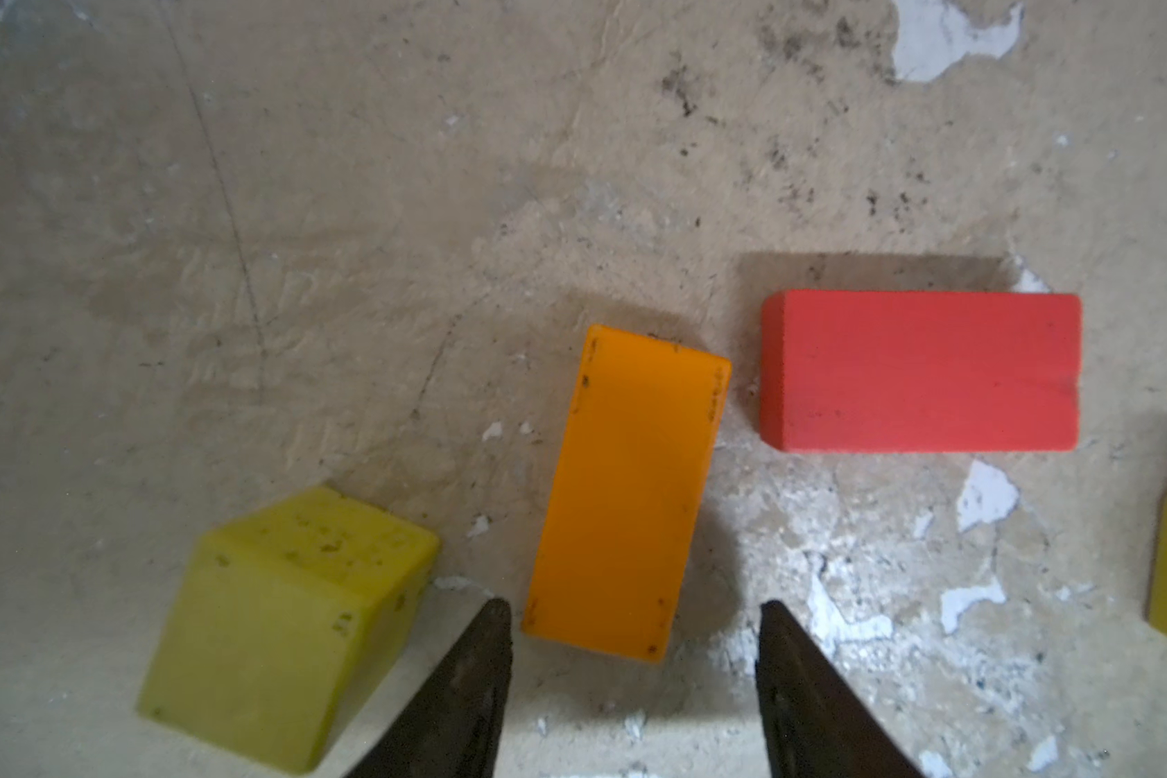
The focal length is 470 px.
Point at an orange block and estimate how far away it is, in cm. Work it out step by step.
Position in the image: (648, 395)
Edges: (555, 478), (697, 511)
Apparent size = sqrt((697 - 555)**2 + (511 - 478)**2) = 146 px
Physical size ~ 2.8 cm
Distance = focal length * physical size / apparent size = 470 * 2.8 / 146 = 9.0 cm
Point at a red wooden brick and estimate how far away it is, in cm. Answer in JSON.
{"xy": [889, 372], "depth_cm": 9.0}
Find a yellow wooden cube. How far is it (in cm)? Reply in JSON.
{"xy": [292, 615], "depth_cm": 7.3}
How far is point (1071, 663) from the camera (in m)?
0.107
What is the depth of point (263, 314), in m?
0.101
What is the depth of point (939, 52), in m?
0.104
